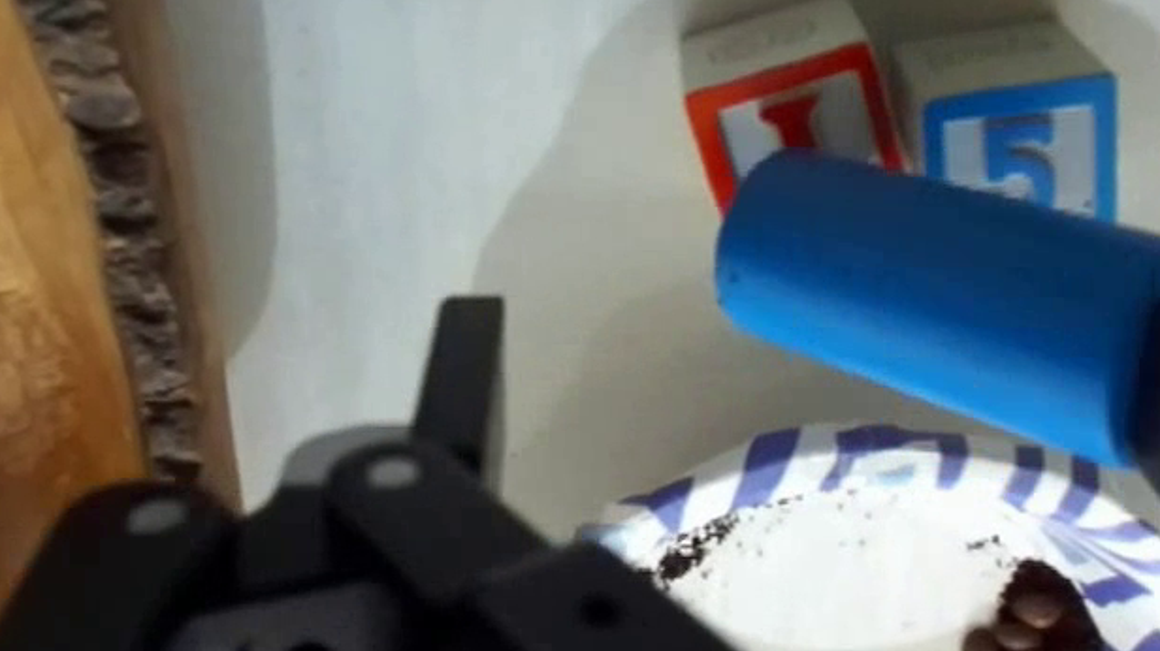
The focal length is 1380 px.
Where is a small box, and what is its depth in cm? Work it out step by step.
Location: (1008, 87)
Edges: (908, 120), (1115, 120)
Apparent size = 1115 - 908 = 207 px
Real size ~ 3.0 cm
Depth = focal length * real size / apparent size = 1380 * 3.0 / 207 = 20.0 cm
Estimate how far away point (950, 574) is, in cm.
28.0
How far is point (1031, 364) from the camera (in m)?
0.166
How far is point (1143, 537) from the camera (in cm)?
23.1
